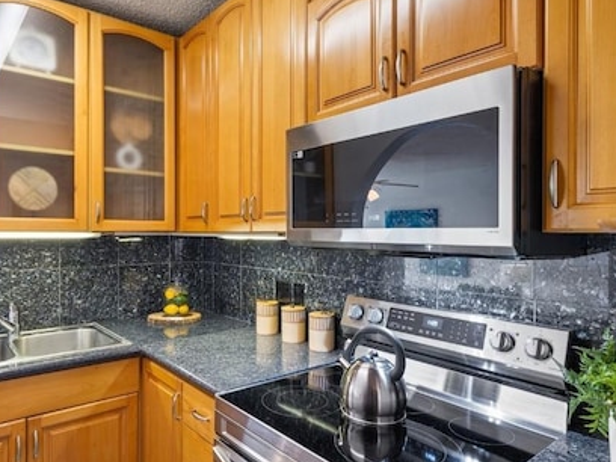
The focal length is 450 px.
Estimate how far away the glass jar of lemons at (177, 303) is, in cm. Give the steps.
Edge pixels: (147, 317), (201, 316)
Physical span ≈ 27.9 cm
Span in the image = √((201 − 147)² + (317 − 316)²) = 54 px
Distance = focal length × physical span / span in the image = 450 × 27.9 / 54 = 232.5 cm
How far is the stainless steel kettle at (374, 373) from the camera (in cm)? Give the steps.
Edge pixels: (373, 325), (374, 425)
Physical span ≈ 25.7 cm
Span in the image = √((374 − 373)² + (425 − 325)²) = 100 px
Distance = focal length × physical span / span in the image = 450 × 25.7 / 100 = 115.7 cm
